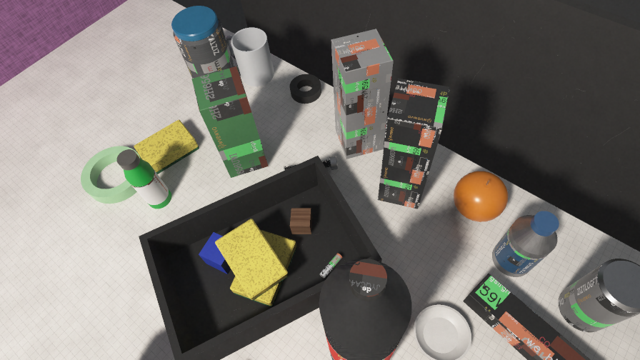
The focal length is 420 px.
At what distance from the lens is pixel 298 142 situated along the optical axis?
0.79 m

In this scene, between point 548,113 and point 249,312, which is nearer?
point 249,312

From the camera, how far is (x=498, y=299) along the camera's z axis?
0.58 meters

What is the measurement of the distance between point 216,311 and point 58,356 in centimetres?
23.8

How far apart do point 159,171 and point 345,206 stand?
36.5cm

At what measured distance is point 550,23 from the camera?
78.4 centimetres

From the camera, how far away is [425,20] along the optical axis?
0.96 meters

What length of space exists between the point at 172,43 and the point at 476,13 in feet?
2.18

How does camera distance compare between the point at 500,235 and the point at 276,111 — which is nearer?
the point at 500,235

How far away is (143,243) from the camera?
24.38 inches

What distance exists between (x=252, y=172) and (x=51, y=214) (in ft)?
1.19

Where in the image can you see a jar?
[201, 41]

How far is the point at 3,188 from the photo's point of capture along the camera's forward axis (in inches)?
30.60

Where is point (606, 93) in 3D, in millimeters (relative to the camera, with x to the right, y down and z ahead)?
(554, -168, 810)

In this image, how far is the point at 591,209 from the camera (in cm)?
105.0

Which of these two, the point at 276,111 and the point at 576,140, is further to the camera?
the point at 576,140

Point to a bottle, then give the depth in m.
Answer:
(364, 310), 0.349 m

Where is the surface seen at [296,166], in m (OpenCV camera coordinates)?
(-0.037, -0.021, 0.672)

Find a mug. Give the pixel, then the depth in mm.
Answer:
(253, 61), 812 mm

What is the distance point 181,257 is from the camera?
2.235 ft
